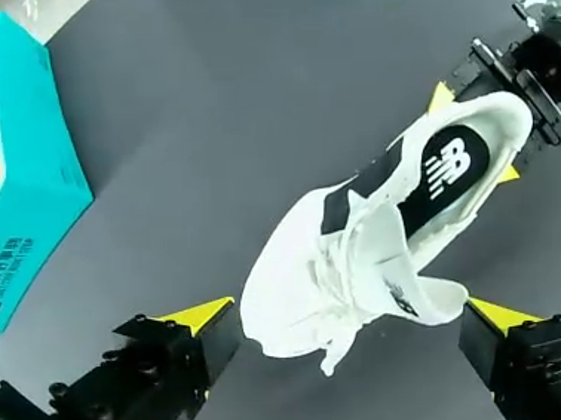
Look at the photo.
How far away does the insole at pixel (x=450, y=166) sit from the point where this was shot? Give it in centimeters.
Answer: About 24.5 centimetres
Measure pixel (x=211, y=42) to the insole at pixel (x=450, y=166), straight line. Give it in centimeters.
Answer: About 29.3 centimetres
So how far away from us is pixel (x=171, y=260) in this picture? Give it in centimeters.
Answer: About 31.0 centimetres
Please tell me the depth of pixel (x=304, y=322) as seen from the camera. Give it in centimeters.
Answer: About 22.6 centimetres
Find out if pixel (x=284, y=232) is farther than 59 centimetres from the camera
(Y/N)
Answer: N
depth check: pixel (x=208, y=313) vs pixel (x=370, y=94), which is farther
Answer: Pixel (x=370, y=94)
Give me the depth of pixel (x=211, y=42). Give it in centimeters.
Answer: About 32.3 centimetres
Compute the depth of pixel (x=319, y=103) in camera coordinates. Give it in centimeters.
Answer: About 30.3 centimetres
